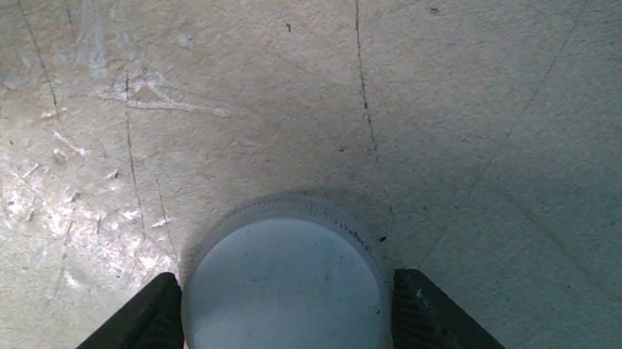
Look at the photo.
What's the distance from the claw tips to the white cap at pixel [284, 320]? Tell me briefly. Distance is 10 mm.
